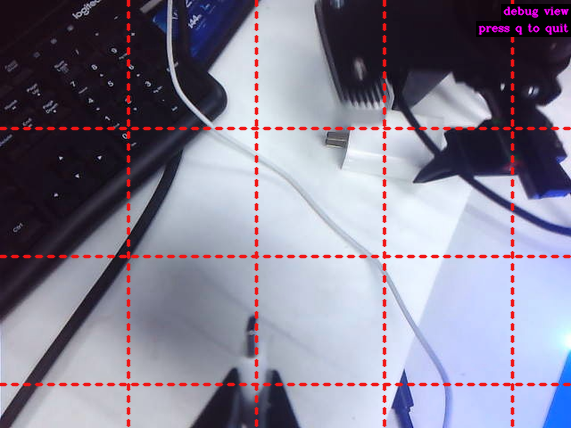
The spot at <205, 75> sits 11.9 inches from the camera.
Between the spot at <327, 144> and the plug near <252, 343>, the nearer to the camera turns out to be the plug near <252, 343>.
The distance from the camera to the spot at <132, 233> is 11.6 inches.
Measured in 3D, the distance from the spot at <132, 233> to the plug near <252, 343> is 8.9 inches.
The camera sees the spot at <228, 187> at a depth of 12.3 inches.
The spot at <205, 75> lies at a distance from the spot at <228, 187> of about 3.4 inches.
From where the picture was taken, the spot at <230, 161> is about 12.5 inches away.
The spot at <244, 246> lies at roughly 11.8 inches from the camera.
